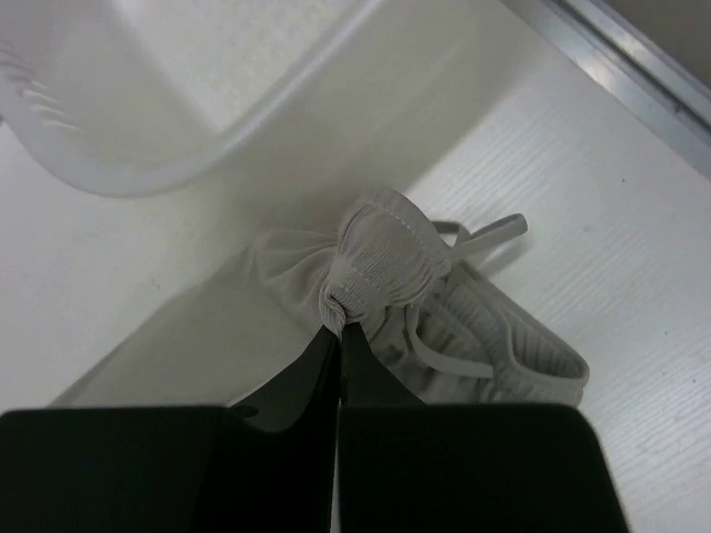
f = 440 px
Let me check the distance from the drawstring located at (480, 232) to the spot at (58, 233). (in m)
0.385m
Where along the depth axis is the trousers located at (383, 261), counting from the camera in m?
0.153m
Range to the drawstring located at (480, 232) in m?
0.290m
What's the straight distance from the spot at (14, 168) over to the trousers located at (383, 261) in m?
0.458m
